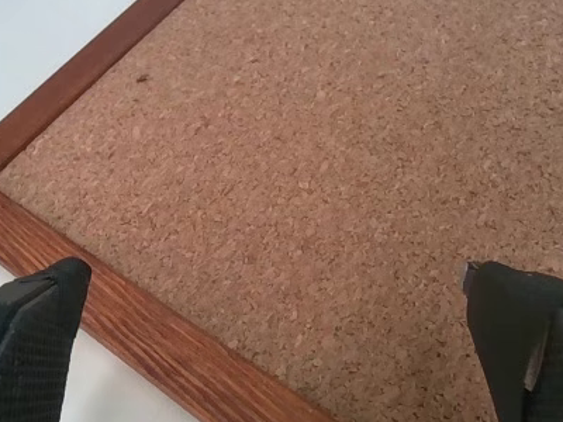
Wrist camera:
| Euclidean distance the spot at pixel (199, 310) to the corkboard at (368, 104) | 0.086 m. |
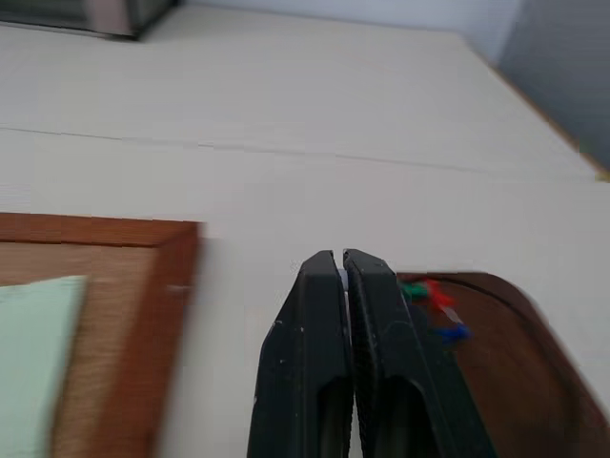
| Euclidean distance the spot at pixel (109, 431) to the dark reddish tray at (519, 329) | 0.167 m. |
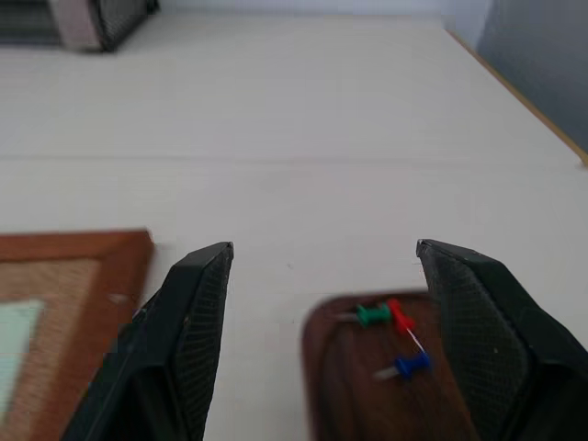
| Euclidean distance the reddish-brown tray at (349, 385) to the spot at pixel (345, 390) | 0.003 m. |
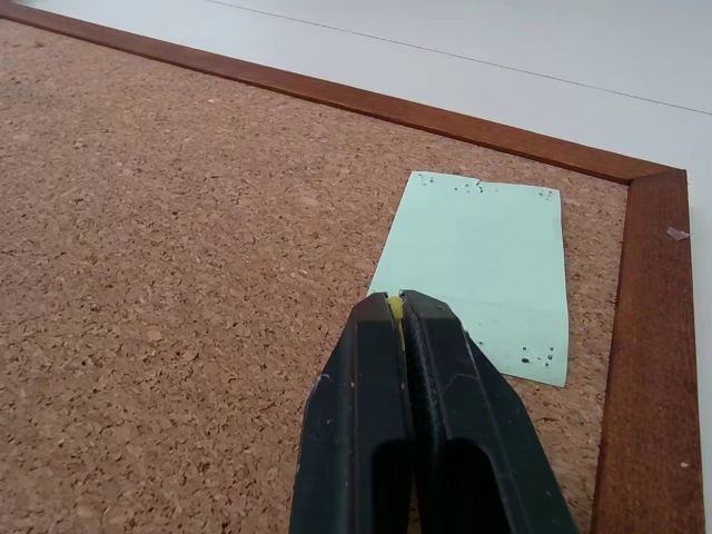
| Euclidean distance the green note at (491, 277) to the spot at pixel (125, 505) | 0.101 m. |
